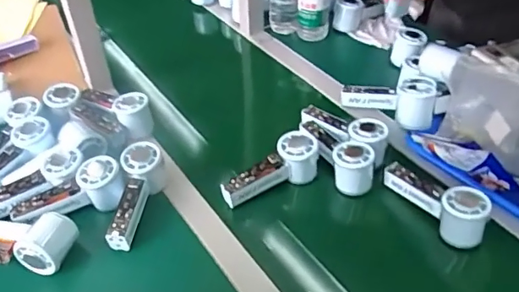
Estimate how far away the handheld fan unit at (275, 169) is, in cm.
72.8
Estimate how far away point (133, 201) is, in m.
0.67
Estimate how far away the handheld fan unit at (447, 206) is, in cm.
67.5
